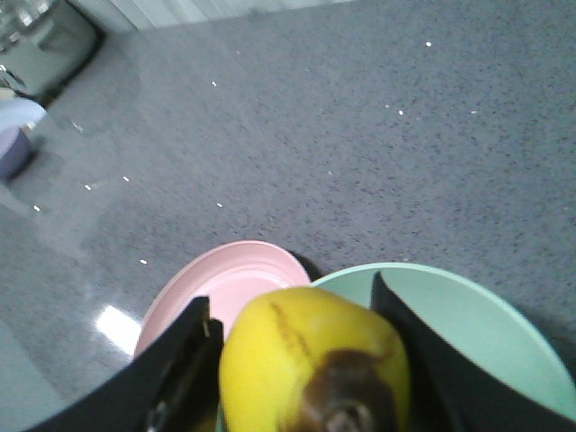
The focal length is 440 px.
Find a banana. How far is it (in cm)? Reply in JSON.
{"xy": [312, 362], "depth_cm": 7.5}
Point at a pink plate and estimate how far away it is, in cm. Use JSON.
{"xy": [235, 272], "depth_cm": 44.8}
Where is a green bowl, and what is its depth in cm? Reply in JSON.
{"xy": [466, 314], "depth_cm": 25.7}
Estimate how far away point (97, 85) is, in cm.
93.1
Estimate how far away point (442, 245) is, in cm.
36.7
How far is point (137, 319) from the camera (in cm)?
49.1
